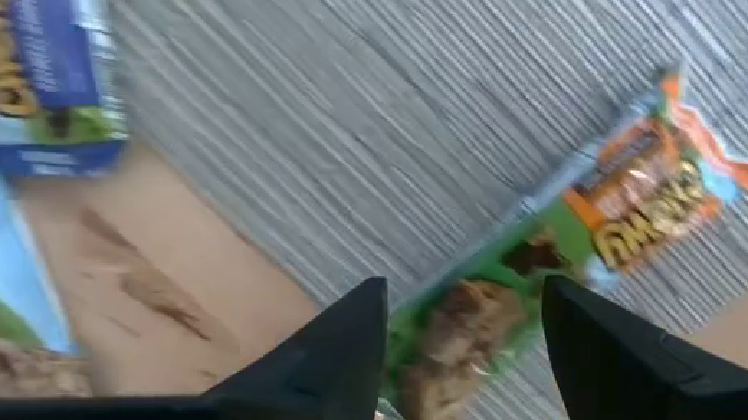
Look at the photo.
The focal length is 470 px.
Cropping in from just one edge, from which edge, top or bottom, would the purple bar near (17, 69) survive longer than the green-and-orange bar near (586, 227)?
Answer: bottom
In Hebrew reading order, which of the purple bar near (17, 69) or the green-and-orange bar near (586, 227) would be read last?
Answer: the purple bar
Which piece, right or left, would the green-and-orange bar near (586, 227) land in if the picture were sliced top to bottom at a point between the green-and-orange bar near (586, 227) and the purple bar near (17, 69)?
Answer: right
